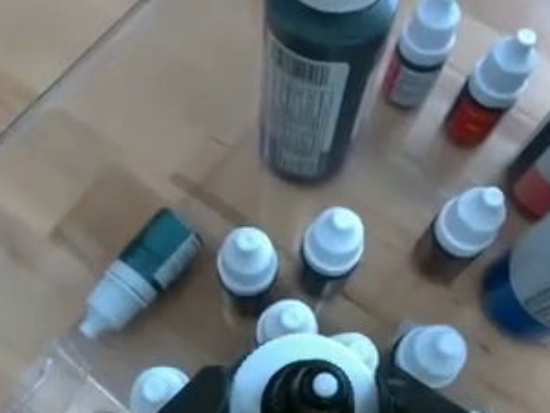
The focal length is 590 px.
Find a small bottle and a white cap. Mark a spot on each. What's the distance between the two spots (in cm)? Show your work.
Small bottle: at (501, 74), depth ≈ 19.0 cm
White cap: at (468, 222), depth ≈ 17.2 cm
Offset across the image ≈ 5.3 cm
Depth offset = 19.0 - 17.2 = 1.8 cm
Total distance = √(offset across the image² + depth offset²) = √(5.3² + 1.8²) = 5.6 cm
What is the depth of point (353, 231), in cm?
16.8
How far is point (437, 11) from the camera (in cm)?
19.1
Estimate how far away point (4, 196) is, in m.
0.219
